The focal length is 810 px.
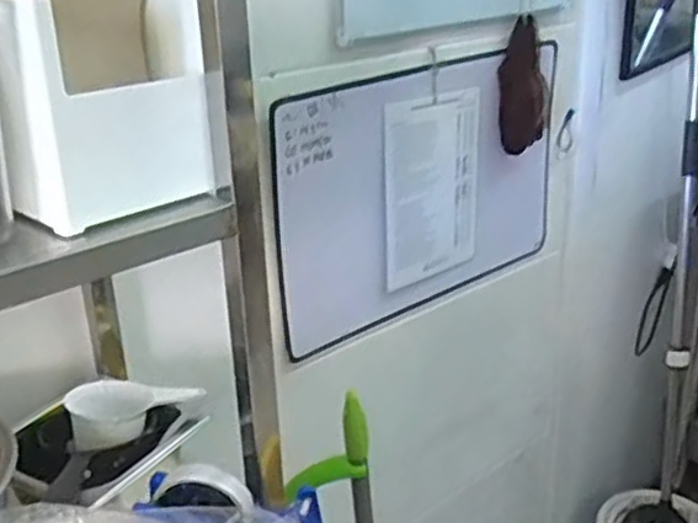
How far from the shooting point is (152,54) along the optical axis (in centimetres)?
64.4

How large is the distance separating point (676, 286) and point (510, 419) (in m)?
0.442

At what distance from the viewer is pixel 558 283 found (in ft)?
5.023

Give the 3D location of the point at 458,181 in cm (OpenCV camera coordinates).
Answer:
(17.2, -12.5, 127.0)

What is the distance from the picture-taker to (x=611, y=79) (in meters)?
1.385

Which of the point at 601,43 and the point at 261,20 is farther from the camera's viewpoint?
the point at 601,43

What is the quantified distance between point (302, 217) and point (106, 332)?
0.311 metres

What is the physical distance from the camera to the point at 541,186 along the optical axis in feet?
4.696

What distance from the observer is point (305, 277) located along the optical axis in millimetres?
1126

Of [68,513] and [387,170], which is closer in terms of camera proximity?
[68,513]

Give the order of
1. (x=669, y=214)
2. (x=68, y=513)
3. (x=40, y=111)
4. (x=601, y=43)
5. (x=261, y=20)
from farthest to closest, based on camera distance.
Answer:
(x=669, y=214)
(x=601, y=43)
(x=261, y=20)
(x=68, y=513)
(x=40, y=111)

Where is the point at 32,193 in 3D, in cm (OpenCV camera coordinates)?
(-21.0, -4.5, 55.3)

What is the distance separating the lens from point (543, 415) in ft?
5.194

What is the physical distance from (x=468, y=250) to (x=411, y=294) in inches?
5.22

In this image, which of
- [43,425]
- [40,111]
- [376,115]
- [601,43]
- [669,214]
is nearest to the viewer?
[40,111]

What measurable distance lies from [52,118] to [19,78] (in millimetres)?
31

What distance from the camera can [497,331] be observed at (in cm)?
146.4

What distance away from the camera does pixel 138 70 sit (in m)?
0.651

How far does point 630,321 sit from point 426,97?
770 mm

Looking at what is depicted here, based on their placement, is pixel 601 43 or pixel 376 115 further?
pixel 601 43

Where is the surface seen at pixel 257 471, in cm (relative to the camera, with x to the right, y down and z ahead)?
(-8.0, 18.6, 72.3)

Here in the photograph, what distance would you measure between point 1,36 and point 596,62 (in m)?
1.090

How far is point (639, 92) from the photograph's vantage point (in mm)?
1466
